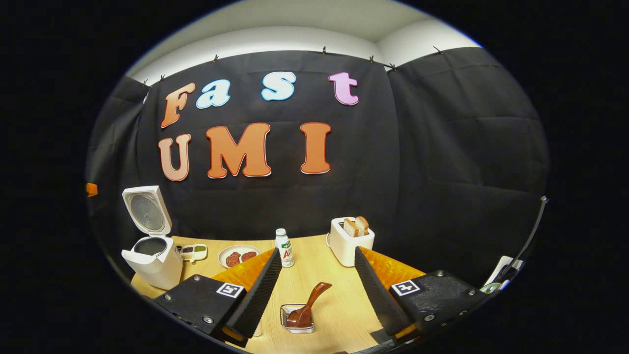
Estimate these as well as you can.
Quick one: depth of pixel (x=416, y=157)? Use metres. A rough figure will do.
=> 0.75 metres.
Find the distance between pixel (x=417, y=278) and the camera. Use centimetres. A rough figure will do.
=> 6 centimetres.
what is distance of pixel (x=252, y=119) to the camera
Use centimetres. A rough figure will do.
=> 69 centimetres.
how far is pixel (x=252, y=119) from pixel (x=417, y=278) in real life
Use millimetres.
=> 856 millimetres.
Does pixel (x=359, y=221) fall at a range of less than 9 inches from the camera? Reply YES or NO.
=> NO.
